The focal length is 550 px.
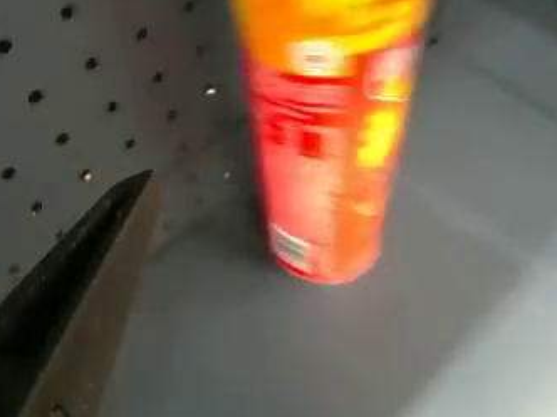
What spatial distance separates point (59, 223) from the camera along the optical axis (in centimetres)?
25.9

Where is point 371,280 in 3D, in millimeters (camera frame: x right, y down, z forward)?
(51, 39, 290)

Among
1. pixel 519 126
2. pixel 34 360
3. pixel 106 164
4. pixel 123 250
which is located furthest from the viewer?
pixel 519 126

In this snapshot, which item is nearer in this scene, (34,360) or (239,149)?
(34,360)

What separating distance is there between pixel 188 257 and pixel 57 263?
21.1 centimetres

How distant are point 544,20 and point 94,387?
0.42 metres

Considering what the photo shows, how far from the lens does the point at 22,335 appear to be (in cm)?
8.3

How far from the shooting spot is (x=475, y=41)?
1.275ft

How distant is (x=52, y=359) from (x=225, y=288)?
215 mm

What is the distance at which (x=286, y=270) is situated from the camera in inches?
11.83

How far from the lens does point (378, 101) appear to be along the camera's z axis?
19.4cm

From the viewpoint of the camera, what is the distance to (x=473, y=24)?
0.40 meters

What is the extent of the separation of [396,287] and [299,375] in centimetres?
7.0

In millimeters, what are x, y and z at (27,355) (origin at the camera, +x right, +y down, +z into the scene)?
(-35, 21, 81)

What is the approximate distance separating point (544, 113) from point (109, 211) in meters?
0.33

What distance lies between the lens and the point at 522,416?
0.25m

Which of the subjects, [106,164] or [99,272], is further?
[106,164]

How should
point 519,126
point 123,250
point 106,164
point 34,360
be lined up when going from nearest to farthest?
point 34,360
point 123,250
point 106,164
point 519,126

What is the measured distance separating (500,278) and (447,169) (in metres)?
0.08

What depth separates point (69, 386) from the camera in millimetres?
81

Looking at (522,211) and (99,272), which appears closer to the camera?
(99,272)

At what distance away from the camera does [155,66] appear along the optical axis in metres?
0.24

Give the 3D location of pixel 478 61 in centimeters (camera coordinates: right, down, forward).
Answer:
(14.3, -10.5, 37.8)
